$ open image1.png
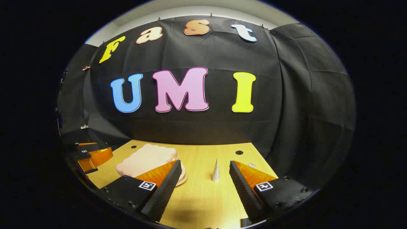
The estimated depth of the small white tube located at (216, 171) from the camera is 0.38 metres.
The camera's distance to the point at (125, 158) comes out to 0.51 metres.
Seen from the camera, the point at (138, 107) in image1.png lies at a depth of 0.62 metres.
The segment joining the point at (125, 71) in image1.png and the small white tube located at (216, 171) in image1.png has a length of 0.90 metres.
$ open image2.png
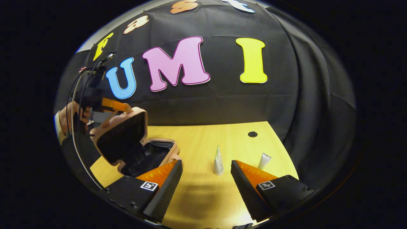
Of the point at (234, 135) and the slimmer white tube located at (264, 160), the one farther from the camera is the point at (234, 135).
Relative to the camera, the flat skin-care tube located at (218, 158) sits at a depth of 0.27 metres.
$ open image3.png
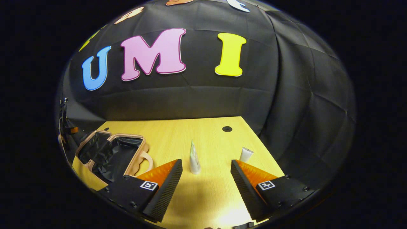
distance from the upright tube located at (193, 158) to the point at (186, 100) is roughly 0.40 metres
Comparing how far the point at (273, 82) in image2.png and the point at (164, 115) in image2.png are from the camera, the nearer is the point at (273, 82) in image2.png.
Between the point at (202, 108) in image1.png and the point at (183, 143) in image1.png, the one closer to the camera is the point at (202, 108) in image1.png.
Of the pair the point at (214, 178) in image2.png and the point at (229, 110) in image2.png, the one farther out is the point at (229, 110) in image2.png.
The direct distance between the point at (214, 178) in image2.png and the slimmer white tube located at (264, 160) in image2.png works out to 0.19 metres.
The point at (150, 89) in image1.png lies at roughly 0.59 metres from the camera.
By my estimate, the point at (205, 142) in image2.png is 0.55 metres from the camera.
